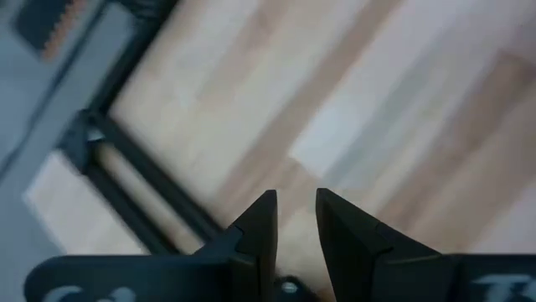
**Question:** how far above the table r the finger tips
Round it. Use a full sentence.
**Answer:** The fingertips are 16 centimetres off the table.

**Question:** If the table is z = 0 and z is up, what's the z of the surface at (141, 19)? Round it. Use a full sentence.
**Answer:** Measured up from the table, the surface at (141, 19) is at 2 centimetres.

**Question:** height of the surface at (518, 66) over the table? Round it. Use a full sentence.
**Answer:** Relative to the table, the height of the surface at (518, 66) is 0 centimetres.

